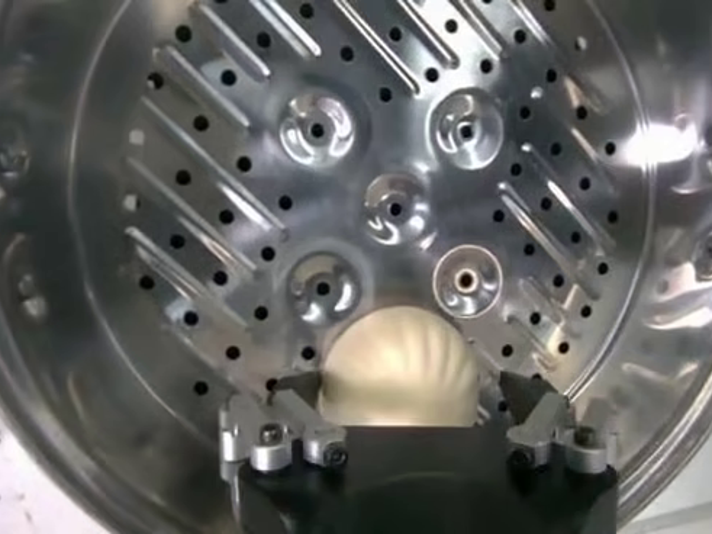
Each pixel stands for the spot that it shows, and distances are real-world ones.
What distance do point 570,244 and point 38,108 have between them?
0.778 feet

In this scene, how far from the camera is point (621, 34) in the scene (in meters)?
0.224

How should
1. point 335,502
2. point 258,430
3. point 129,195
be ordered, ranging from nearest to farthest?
point 335,502 → point 258,430 → point 129,195

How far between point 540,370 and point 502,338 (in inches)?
1.16

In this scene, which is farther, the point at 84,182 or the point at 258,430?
the point at 84,182

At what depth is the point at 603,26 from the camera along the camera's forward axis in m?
0.226

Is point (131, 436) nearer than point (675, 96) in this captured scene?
Yes

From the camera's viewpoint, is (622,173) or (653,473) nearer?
(653,473)

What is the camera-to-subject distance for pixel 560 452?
0.146 m

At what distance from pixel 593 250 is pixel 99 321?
23.5 centimetres

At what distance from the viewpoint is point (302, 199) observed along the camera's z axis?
21.8cm

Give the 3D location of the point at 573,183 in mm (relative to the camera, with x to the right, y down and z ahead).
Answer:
(113, -43, 239)

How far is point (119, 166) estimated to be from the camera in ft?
0.657

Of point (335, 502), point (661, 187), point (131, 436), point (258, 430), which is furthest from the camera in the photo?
point (661, 187)

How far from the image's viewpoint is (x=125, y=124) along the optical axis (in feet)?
0.654

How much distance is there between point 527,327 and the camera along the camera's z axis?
244mm

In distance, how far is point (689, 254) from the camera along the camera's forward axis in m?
0.217

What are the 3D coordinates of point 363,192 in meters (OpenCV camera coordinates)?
(0.004, -0.035, 0.222)

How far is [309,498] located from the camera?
0.130m

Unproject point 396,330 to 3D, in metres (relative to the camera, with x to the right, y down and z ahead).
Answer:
(0.020, 0.031, 0.230)

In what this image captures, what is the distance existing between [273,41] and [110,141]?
0.079 m

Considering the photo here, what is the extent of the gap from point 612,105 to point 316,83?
151mm

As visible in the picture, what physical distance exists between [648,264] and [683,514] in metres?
0.363
